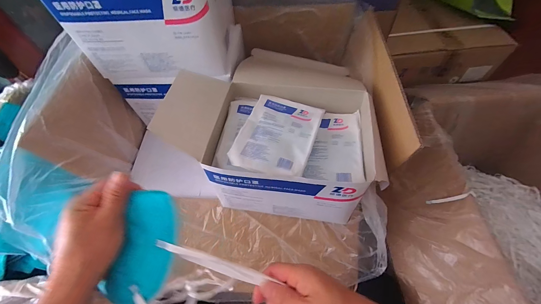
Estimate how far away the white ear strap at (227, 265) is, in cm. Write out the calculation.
Endpoints: (157, 241), (285, 285)
True size ≈ 14.5 cm
Apparent size = √((285 − 157)² + (285 − 241)²) = 135 px
Focal length ≈ 240 px
Distance from the camera = focal length × true size / apparent size = 240 × 14.5 / 135 = 25.8 cm
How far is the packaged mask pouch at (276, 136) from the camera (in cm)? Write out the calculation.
Endpoints: (287, 99), (262, 173)
True size ≈ 13.9 cm
Apparent size = √((287 − 262)² + (173 − 99)²) = 78 px
Distance from the camera = focal length × true size / apparent size = 240 × 13.9 / 78 = 42.8 cm
